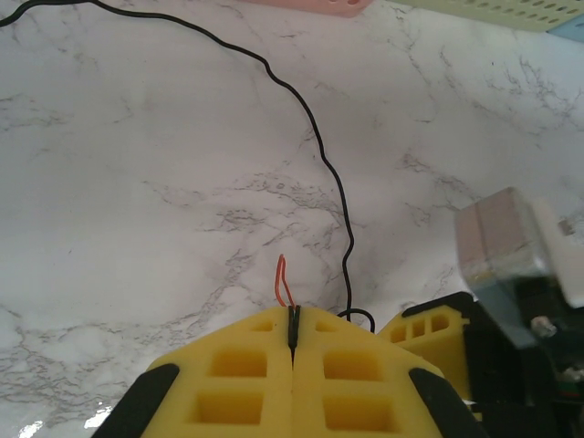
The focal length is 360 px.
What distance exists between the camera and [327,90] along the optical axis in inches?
10.18

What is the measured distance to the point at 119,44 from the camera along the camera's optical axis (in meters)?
0.208

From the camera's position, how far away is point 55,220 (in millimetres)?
191

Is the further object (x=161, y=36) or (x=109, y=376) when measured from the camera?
(x=161, y=36)

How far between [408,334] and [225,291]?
0.361ft

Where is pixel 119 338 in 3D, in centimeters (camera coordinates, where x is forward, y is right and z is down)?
(19.9, -9.6, 6.8)

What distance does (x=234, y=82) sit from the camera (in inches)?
9.16

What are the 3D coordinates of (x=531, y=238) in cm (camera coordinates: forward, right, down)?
(10.1, 6.9, 0.6)

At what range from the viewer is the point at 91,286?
7.70 inches

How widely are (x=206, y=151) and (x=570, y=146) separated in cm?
37.0

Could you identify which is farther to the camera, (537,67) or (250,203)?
(537,67)

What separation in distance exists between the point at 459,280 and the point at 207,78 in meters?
0.250

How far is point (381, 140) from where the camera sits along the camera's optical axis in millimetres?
274

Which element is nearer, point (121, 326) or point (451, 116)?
point (121, 326)

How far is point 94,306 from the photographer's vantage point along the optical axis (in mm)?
196

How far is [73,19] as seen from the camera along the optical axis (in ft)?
0.655

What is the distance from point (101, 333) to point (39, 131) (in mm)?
115

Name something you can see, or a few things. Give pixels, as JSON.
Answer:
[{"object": "black wire", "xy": [324, 157]}]
